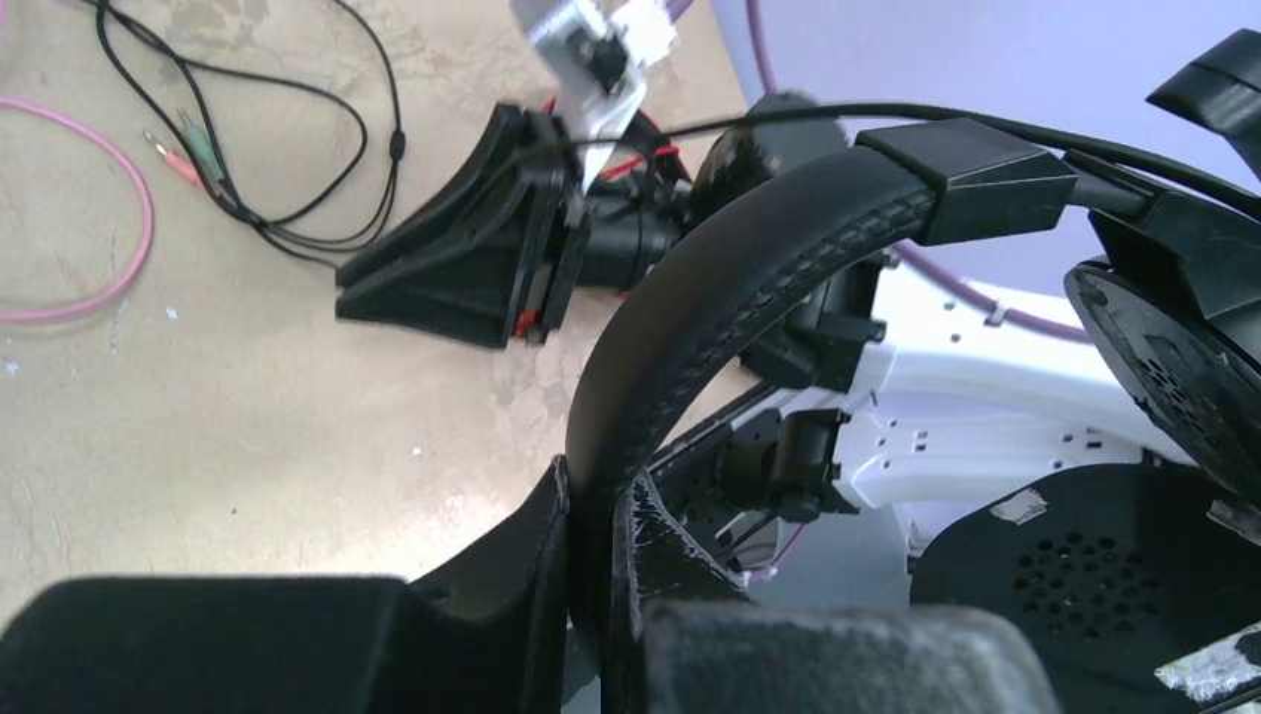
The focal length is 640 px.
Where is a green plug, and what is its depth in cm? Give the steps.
Position in the image: (195, 133)
Edges: (183, 110), (219, 182)
Size in pixels = √((219 − 183)² + (182 − 110)²) = 80 px
True size ≈ 4.6 cm
Depth = focal length × true size ÷ size in pixels = 640 × 4.6 ÷ 80 = 36.8 cm
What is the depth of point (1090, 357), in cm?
31.1
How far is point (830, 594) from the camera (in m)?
0.711
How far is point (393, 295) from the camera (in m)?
0.295
